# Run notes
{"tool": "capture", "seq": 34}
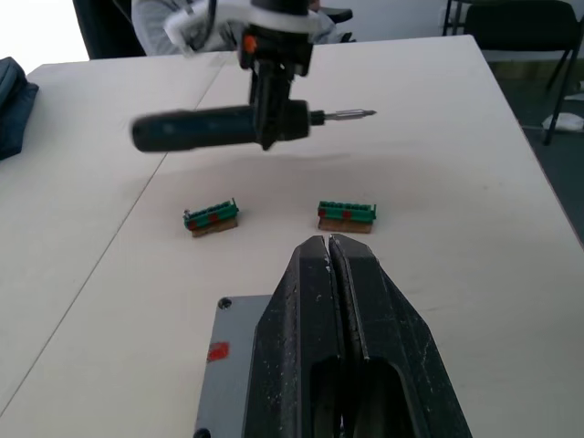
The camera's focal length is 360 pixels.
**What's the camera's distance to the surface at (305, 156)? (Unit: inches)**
14.1

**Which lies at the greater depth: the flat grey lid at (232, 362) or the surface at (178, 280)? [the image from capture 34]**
surface at (178, 280)

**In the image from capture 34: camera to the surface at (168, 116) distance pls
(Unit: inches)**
12.3

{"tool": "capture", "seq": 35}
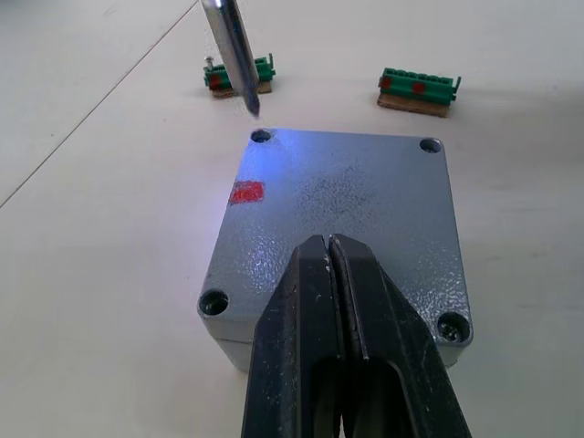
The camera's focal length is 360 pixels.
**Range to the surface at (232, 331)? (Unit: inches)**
3.9

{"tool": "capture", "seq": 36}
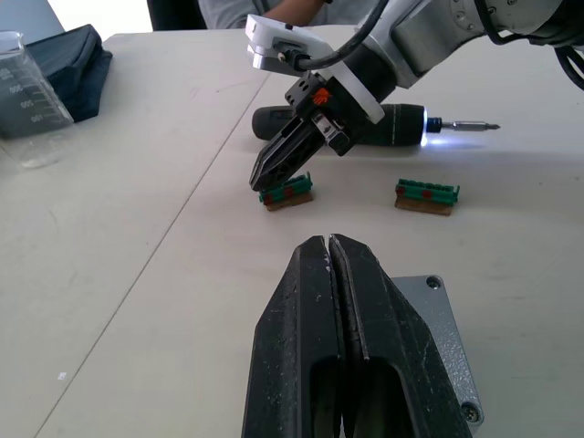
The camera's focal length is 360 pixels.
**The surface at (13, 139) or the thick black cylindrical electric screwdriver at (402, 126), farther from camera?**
surface at (13, 139)

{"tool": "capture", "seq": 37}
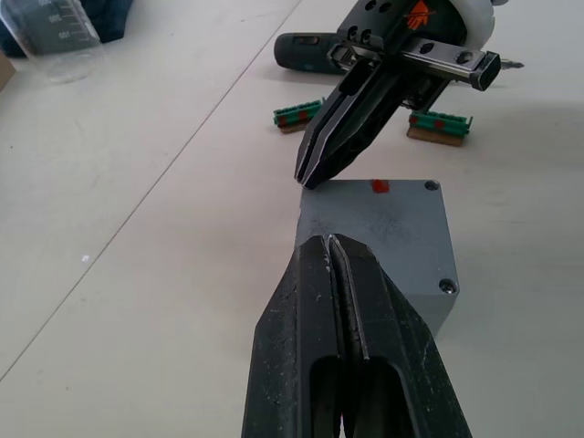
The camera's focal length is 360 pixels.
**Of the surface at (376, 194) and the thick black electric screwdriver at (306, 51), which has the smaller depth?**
surface at (376, 194)

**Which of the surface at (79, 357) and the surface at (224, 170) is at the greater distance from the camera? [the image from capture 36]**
surface at (224, 170)

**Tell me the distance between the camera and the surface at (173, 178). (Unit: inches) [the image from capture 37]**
11.6

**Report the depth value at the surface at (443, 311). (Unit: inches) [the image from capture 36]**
6.5

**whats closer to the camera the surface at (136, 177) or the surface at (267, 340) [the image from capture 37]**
surface at (267, 340)

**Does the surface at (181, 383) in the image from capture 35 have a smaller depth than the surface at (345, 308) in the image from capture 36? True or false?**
false

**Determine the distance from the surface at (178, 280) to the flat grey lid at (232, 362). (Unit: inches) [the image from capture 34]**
4.9

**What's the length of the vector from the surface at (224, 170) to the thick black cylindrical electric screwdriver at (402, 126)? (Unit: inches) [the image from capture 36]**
6.8

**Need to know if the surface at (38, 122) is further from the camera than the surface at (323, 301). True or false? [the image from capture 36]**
true

